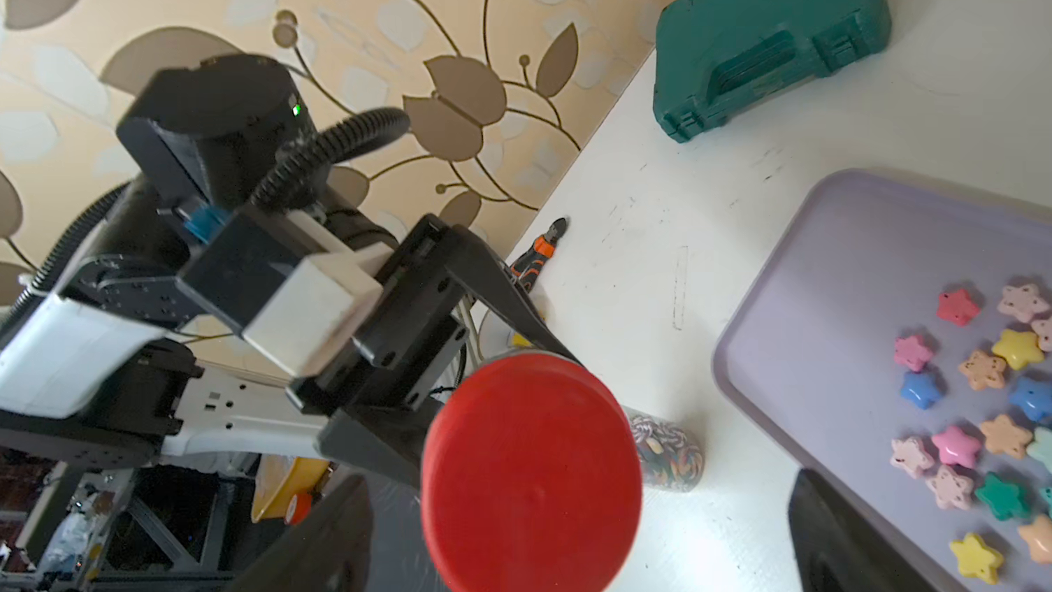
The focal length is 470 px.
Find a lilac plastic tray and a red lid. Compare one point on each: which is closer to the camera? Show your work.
Lilac plastic tray: pixel (881, 242), depth ~ 37.4 cm
Red lid: pixel (531, 469), depth ~ 12.9 cm
Depths: 12.9 < 37.4
Closer to the camera: red lid
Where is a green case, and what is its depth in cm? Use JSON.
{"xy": [788, 18], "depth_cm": 46.9}
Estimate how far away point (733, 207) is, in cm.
49.3
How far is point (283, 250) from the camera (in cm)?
15.2
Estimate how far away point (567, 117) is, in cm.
78.8
